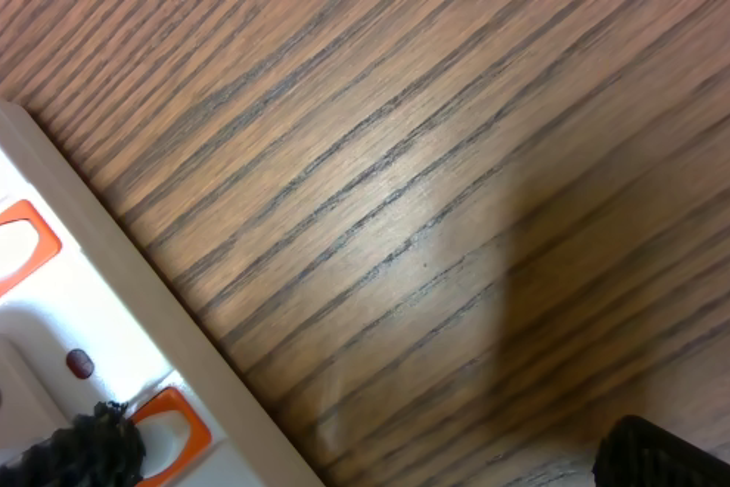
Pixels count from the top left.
Query: In which lateral direction, left or right, does the orange switch seen at (168, 433) sit relative to the gripper?
Result: left
